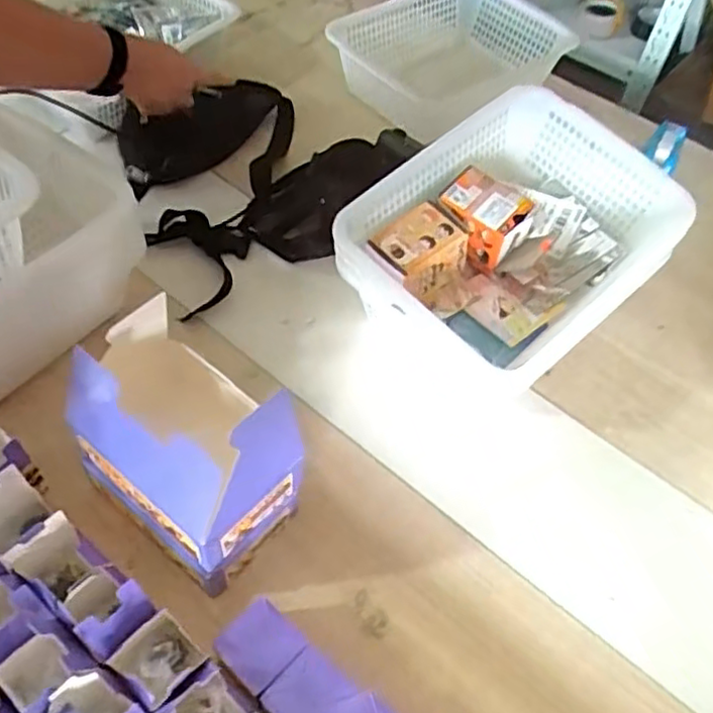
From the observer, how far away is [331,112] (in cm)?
110.5

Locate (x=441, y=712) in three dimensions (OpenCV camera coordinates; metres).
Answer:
(0.077, 0.320, 0.616)

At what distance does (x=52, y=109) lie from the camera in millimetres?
914

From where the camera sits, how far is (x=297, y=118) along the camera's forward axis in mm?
1106

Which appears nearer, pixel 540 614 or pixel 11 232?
pixel 11 232

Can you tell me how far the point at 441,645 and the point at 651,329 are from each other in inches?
19.92

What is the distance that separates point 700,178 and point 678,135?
83 mm

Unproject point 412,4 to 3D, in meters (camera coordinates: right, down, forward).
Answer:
(0.096, -0.602, 1.184)

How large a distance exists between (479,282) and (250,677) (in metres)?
0.49

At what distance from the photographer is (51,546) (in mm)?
628

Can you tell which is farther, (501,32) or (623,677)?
(501,32)

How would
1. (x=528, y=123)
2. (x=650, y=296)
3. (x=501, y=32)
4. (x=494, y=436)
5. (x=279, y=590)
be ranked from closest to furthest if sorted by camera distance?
(x=279, y=590) < (x=494, y=436) < (x=528, y=123) < (x=650, y=296) < (x=501, y=32)

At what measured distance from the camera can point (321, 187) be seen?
3.124 ft

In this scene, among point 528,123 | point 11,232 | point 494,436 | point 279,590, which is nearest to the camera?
point 11,232

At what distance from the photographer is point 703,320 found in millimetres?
940

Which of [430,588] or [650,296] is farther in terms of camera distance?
[650,296]

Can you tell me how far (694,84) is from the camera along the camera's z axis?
168.7 cm

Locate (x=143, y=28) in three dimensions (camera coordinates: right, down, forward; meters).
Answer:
(-0.330, -0.509, 1.071)

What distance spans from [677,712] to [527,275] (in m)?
0.47

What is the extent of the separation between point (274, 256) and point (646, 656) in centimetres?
64.2

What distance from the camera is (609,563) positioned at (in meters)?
0.71

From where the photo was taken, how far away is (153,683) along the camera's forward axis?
54.7 centimetres

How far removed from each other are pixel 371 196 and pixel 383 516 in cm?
34.7
